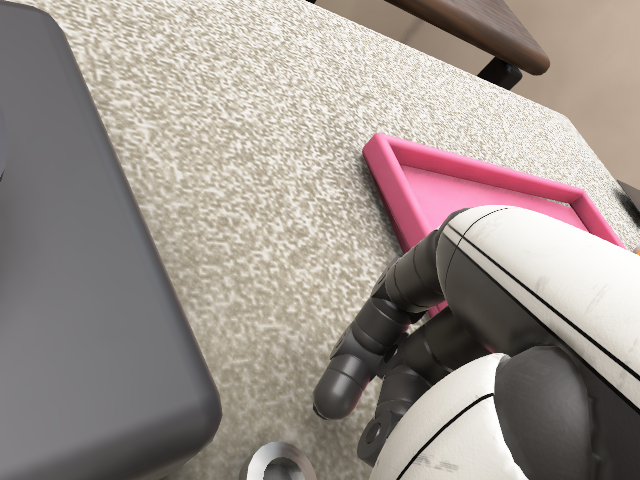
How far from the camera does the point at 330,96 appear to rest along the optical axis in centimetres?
46.5

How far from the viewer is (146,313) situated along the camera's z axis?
0.597ft

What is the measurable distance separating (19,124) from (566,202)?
0.571 metres

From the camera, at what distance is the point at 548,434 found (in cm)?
9.0

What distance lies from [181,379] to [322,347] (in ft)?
0.400

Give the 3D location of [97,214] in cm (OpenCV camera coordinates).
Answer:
(-8.2, -0.9, 19.5)

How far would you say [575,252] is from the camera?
11.3 cm

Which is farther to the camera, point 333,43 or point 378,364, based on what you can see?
point 333,43

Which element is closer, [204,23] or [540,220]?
[540,220]

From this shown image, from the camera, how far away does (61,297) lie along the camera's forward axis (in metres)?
0.168

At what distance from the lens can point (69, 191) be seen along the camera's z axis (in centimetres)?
19.4

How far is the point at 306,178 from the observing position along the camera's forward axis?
37.1 cm

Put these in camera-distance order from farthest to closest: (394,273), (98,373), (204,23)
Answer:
(204,23) → (394,273) → (98,373)

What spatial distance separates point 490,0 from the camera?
1.157 m

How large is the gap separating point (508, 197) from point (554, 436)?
0.467 m

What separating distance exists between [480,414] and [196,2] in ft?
1.386

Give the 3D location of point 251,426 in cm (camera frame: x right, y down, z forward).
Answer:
(-3.1, 8.3, 23.6)

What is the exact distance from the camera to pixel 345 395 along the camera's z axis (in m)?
0.224

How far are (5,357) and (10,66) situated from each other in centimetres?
12.6

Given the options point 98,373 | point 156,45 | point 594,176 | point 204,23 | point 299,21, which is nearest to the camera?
point 98,373

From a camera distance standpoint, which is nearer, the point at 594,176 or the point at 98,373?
the point at 98,373

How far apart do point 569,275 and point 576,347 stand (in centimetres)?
1.8

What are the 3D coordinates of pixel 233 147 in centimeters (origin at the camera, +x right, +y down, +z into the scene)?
(-5.7, -6.1, 34.6)
